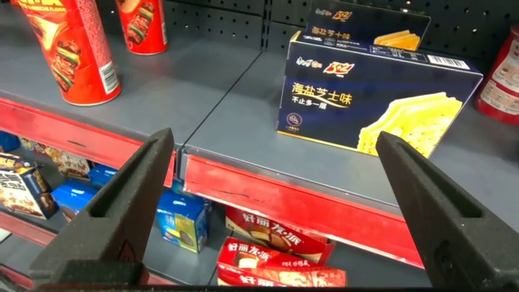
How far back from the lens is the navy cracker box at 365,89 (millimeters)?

262 millimeters.

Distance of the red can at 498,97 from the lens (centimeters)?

36.4 centimeters.

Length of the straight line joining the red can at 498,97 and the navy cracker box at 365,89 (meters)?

0.249 meters.

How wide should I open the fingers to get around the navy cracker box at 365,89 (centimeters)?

11.3 centimeters.

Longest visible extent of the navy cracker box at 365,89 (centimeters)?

16.9 centimeters.

